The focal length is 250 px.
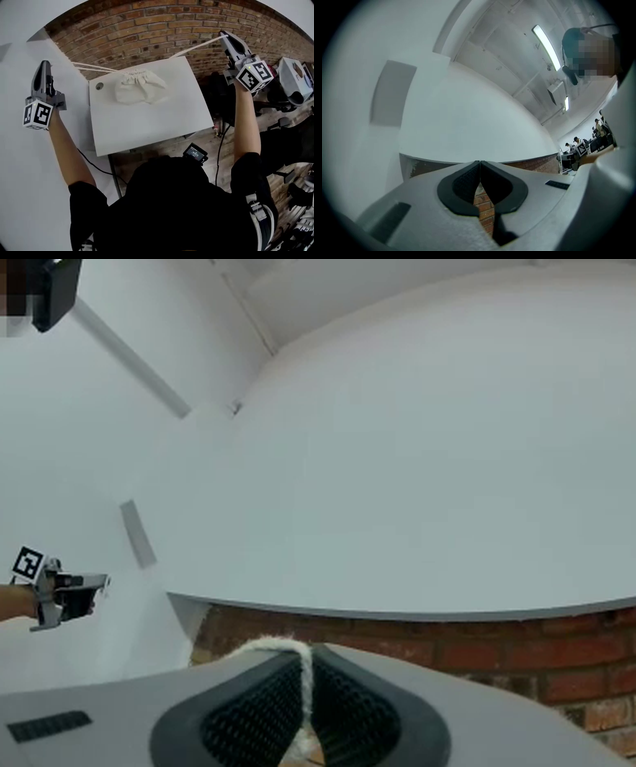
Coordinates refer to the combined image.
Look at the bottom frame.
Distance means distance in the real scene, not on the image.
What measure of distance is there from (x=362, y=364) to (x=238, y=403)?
28.08 inches

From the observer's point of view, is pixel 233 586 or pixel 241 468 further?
pixel 241 468

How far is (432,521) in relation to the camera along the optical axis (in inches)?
15.32

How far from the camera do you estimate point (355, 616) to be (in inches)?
15.65

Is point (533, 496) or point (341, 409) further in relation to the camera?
point (341, 409)

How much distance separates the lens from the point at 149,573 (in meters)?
0.703

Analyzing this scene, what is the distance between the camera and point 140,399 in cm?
82.9

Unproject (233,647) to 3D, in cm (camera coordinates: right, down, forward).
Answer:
(-24.5, 38.6, 62.9)

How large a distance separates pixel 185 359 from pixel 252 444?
0.594m

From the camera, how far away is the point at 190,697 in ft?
0.188

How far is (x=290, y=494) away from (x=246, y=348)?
1248 mm

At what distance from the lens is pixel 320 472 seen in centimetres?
60.0

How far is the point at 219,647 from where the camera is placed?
0.651m

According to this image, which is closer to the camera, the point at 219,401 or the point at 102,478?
the point at 102,478

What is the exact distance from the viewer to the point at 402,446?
511 mm

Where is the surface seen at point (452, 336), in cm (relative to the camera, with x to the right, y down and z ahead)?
(44.4, -59.0, 66.9)

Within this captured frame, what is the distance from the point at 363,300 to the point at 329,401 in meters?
1.084
